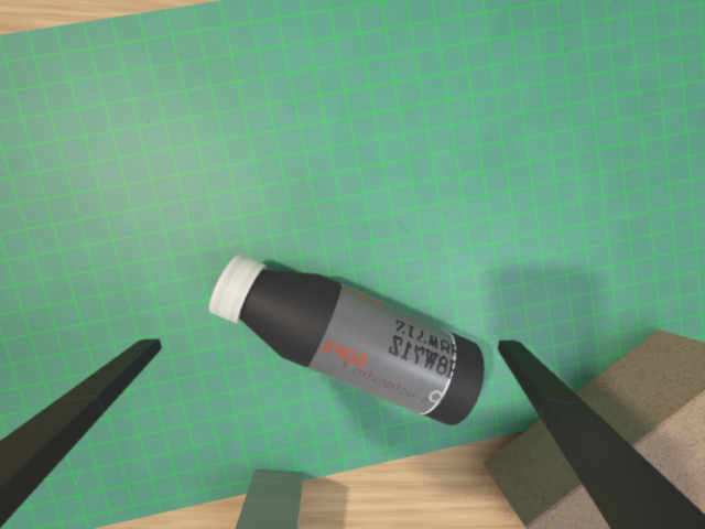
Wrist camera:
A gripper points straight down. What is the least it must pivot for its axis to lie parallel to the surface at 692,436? Around 90 degrees
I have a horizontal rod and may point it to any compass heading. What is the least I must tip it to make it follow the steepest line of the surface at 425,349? Around 34 degrees
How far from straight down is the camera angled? Around 6 degrees
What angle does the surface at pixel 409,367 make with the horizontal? Around 8 degrees
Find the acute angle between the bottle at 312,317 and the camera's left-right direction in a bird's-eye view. Around 24 degrees
